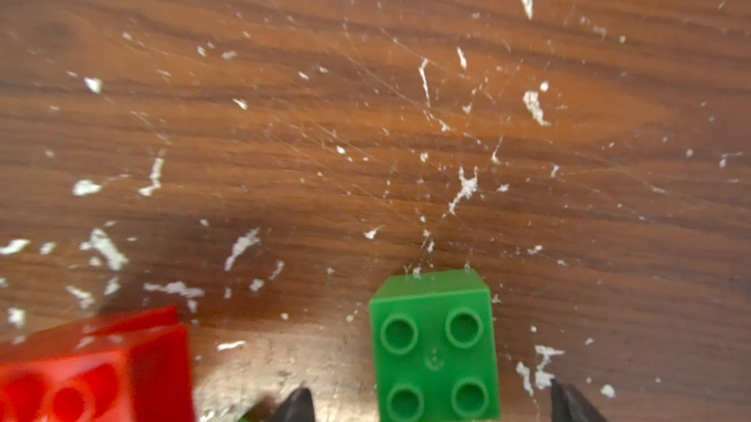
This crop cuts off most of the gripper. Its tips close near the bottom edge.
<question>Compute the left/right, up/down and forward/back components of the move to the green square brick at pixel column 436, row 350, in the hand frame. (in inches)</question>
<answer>Move the gripper 0.1 inches to the right, 0.8 inches up and 0.0 inches forward.</answer>
